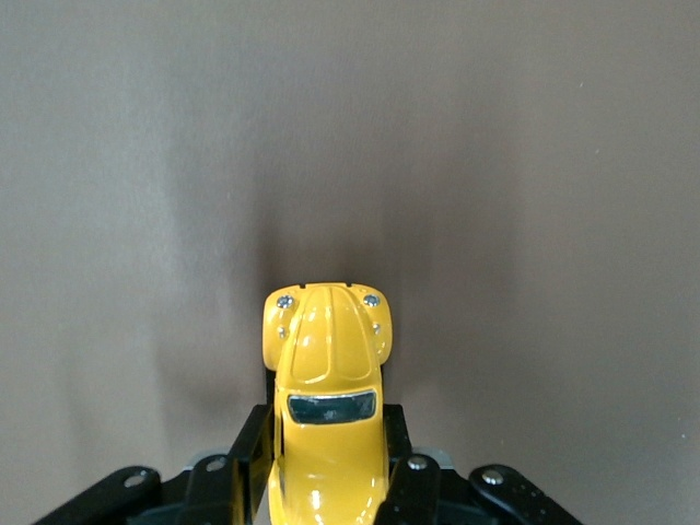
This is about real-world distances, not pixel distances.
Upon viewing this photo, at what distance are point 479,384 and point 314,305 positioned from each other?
0.294 ft

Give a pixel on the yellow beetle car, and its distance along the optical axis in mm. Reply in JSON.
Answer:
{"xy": [326, 411], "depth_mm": 129}

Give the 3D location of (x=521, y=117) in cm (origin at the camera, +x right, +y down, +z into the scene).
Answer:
(6.7, -6.0, 16.9)

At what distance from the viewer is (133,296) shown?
0.507 ft

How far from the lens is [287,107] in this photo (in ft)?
0.507

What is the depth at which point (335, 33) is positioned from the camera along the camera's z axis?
15.4cm

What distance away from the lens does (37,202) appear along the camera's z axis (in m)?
0.145

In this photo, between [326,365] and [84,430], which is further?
[84,430]

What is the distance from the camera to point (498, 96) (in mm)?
166

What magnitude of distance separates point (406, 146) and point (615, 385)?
0.474 feet

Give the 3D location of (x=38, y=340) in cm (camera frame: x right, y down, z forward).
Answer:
(-11.3, 2.6, 15.1)

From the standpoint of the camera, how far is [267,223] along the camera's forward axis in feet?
0.520

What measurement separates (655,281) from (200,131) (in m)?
0.202

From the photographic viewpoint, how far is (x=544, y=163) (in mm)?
173

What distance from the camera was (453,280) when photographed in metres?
0.173

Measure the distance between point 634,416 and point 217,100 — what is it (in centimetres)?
22.6

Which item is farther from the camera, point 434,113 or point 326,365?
point 434,113

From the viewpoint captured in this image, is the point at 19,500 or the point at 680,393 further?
the point at 680,393
